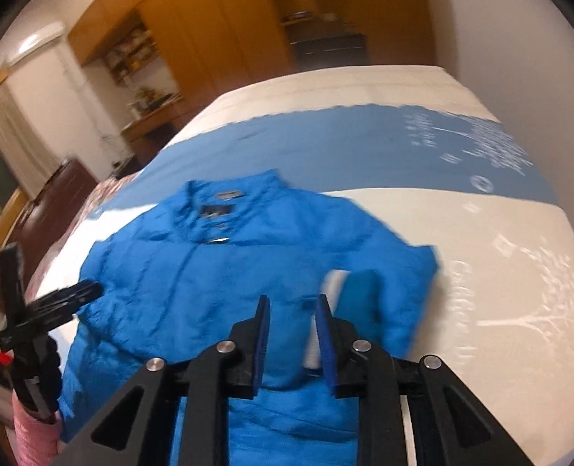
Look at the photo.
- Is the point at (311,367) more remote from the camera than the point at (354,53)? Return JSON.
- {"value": false}
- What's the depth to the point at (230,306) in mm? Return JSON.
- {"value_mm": 187}
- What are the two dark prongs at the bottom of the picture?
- The gripper's fingers
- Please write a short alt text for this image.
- A robot gripper reaches toward a blue padded jacket laid on a cream and grey-blue patterned cloth.
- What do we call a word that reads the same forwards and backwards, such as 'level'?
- A word that reads the same in both directions is called a palindrome.
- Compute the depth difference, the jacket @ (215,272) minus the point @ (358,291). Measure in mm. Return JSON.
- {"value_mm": 49}
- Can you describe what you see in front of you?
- A blue padded jacket is spread out on a surface covered with a cream and grey-blue patterned cloth, with two dark gripper fingers reaching in from the bottom. Behind it is a room with brown wooden cupboards and pale walls. At the left edge there is a black device and a bit of pink fabric.
